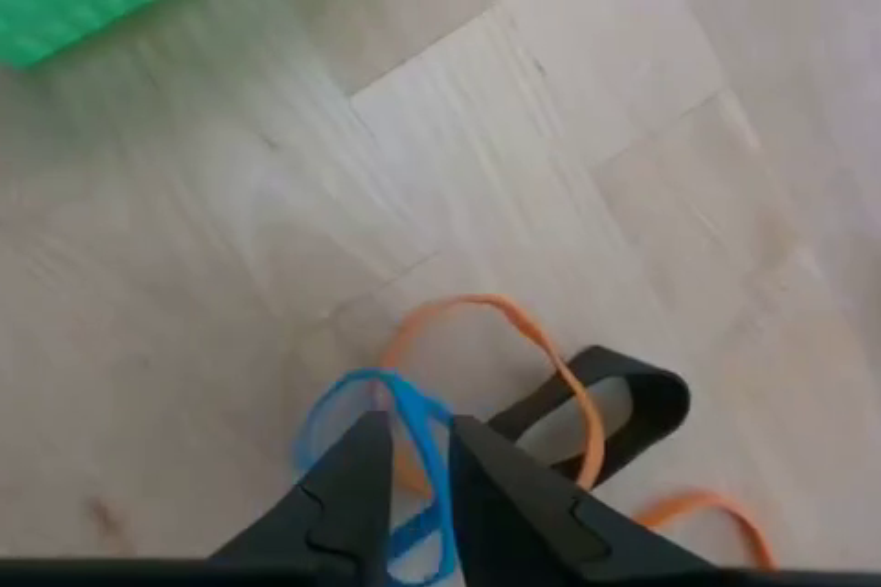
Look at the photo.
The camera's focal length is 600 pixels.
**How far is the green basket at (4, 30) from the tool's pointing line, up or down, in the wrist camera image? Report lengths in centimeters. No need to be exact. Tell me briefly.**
Around 7 centimeters up, I think.

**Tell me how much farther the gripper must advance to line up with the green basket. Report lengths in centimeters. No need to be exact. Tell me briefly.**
3 centimeters in the pointing direction.

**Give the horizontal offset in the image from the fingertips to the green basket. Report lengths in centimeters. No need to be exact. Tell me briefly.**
8 centimeters left.

